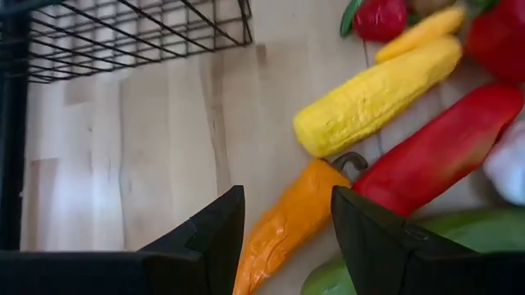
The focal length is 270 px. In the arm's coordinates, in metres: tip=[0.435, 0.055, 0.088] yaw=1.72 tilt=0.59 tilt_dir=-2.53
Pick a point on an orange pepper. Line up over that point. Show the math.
Orange pepper: at (282, 229)
Going straight down, the gripper lands at: (310, 196)
Gap right in the image ≈ -0.018 m
Gap up in the image ≈ -0.021 m
Image right, in the arm's axes = (cos(yaw), sin(yaw)) = (cos(1.72), sin(1.72)) = (-0.149, 0.989)
Image up, in the arm's axes = (-sin(yaw), cos(yaw)) = (-0.989, -0.149)
Move = gap right × image right + gap up × image up = -0.018 × (-0.149, 0.989) + (-0.021) × (-0.989, -0.149) = (0.023, -0.015) m
Goal = tip + move = (0.435, 0.055) + (0.023, -0.015) = (0.458, 0.040) m
Distance to move = √(0.023² + (-0.015)²) = 0.027 m
Lined up before the move (within 0.02 m)? 0.027 ≥ 0.02, so no
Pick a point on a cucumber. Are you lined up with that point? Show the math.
Cucumber: at (472, 230)
Going straight down, the gripper lands at: (310, 196)
Gap right in the image ≈ 0.087 m
Gap up in the image ≈ -0.019 m
Image right, in the arm's axes = (cos(yaw), sin(yaw)) = (cos(1.72), sin(1.72)) = (-0.149, 0.989)
Image up, in the arm's axes = (-sin(yaw), cos(yaw)) = (-0.989, -0.149)
Move = gap right × image right + gap up × image up = 0.087 × (-0.149, 0.989) + (-0.019) × (-0.989, -0.149) = (0.006, 0.089) m
Goal = tip + move = (0.435, 0.055) + (0.006, 0.089) = (0.441, 0.144) m
Distance to move = √(0.006² + 0.089²) = 0.089 m
Lined up (within 0.02 m)? 0.089 ≥ 0.02, so no
